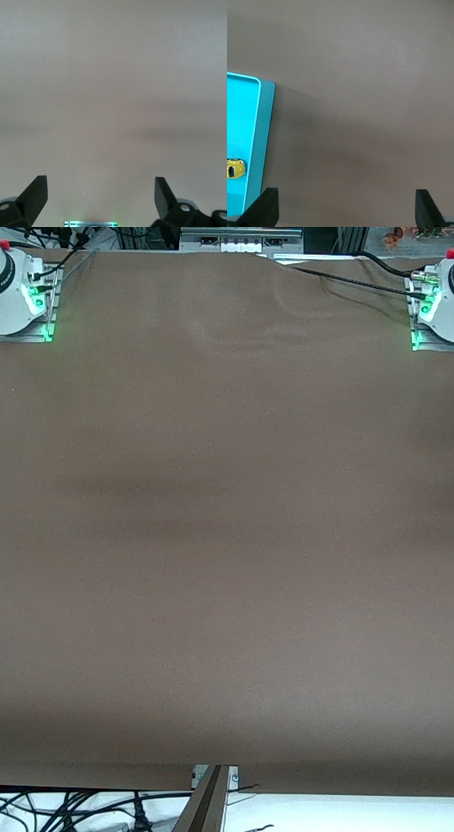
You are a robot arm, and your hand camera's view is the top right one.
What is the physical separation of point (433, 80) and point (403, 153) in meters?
0.193

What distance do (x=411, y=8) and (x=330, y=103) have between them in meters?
0.293

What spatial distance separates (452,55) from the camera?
521 millimetres

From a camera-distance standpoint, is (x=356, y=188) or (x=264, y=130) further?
(x=356, y=188)

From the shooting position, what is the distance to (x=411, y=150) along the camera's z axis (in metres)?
0.563

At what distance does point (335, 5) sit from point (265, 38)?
0.597 feet

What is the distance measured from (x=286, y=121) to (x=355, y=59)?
0.227 meters

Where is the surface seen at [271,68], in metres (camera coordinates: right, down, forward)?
(-0.163, -0.108, 0.570)

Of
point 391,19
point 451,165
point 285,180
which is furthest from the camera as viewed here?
point 285,180

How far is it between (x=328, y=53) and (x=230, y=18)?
9.64 inches

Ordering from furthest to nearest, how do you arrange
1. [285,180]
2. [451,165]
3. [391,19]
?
[285,180], [451,165], [391,19]

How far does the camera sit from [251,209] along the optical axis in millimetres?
127

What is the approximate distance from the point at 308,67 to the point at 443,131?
36.1 centimetres

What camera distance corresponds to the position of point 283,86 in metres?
0.573

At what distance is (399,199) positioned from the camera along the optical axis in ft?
1.920

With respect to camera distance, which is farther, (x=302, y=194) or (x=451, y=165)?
(x=302, y=194)

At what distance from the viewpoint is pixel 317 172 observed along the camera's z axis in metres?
0.596

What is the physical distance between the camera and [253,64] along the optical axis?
57.3 centimetres

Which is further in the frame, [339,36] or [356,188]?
[356,188]

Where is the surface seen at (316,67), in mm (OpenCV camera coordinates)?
(-56, -109, 558)

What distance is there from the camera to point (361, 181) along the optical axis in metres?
0.588

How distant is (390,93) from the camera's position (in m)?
0.549

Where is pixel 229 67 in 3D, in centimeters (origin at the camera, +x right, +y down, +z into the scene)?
(-26.6, -11.2, 58.0)
